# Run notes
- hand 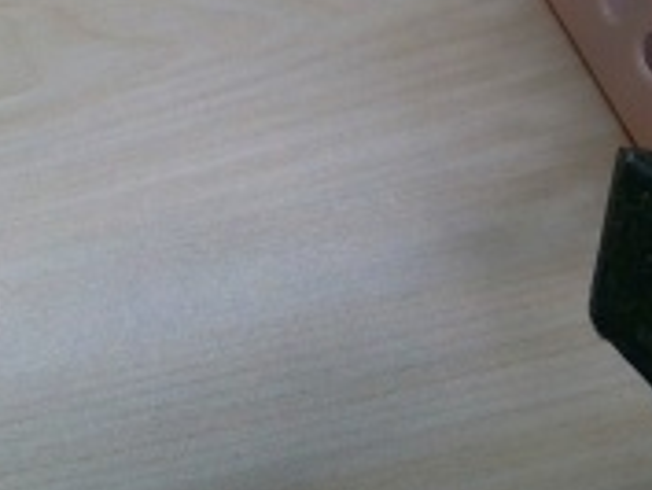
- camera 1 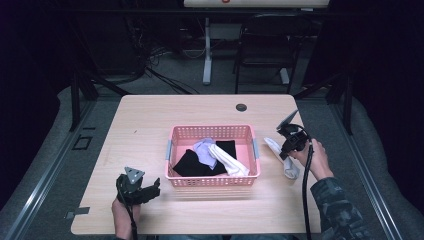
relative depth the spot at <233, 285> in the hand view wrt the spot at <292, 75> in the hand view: -24 mm
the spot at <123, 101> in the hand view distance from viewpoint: 176 mm
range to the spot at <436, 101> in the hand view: 178 mm
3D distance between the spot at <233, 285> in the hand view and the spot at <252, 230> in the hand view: 13 mm
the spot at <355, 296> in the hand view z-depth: 157 mm
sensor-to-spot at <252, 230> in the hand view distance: 162 mm
